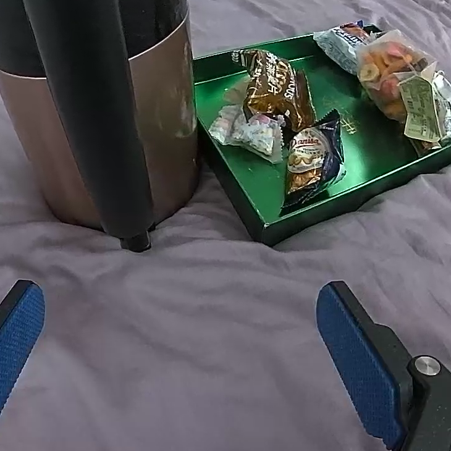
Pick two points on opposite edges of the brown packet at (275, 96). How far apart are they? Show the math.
Actual span: about 8.6 cm
Opposite edges: (267, 51), (285, 142)
Span in pixels = sqrt((285 - 267)^2 + (142 - 51)^2) = 93 px
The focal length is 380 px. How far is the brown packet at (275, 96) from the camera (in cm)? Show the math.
Depth = focal length * actual span / span in pixels = 380 * 8.6 / 93 = 35.1 cm
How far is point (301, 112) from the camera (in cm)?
33.9
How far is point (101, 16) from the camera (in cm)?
10.9
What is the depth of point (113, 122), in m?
0.140
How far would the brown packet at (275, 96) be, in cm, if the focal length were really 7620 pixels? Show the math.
Depth = focal length * actual span / span in pixels = 7620 * 8.6 / 93 = 704.6 cm
